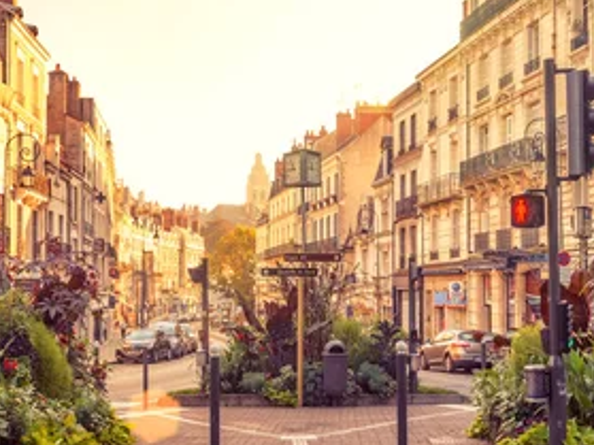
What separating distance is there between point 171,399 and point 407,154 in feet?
129

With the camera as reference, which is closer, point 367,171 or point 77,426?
point 77,426

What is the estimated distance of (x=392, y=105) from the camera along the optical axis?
198 feet

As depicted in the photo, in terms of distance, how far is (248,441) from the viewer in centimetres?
1294

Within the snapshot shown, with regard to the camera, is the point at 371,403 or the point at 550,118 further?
the point at 371,403

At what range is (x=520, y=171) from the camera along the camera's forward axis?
40.3 meters

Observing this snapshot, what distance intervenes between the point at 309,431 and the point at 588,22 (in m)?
24.7

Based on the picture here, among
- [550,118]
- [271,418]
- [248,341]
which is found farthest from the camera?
[248,341]

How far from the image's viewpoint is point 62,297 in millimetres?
12940

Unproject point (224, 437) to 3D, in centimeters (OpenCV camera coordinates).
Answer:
(-84, 250, 1335)

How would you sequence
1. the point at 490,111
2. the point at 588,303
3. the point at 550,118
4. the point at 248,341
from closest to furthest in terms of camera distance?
the point at 550,118 → the point at 588,303 → the point at 248,341 → the point at 490,111

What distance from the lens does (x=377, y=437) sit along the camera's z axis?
43.6ft

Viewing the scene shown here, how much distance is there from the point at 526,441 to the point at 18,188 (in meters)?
36.5

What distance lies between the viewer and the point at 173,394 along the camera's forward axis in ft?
62.1

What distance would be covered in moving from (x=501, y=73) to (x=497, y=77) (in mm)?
436

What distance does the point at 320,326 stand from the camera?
61.0 feet

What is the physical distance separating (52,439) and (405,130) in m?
49.2

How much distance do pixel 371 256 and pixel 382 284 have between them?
3.25 m

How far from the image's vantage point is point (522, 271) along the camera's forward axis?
135ft

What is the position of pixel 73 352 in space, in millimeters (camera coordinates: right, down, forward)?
(-2572, 1492, 13166)

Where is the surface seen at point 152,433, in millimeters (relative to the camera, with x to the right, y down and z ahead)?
(-1748, 2542, 13847)

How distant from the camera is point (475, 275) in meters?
46.4

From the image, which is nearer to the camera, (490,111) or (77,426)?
(77,426)
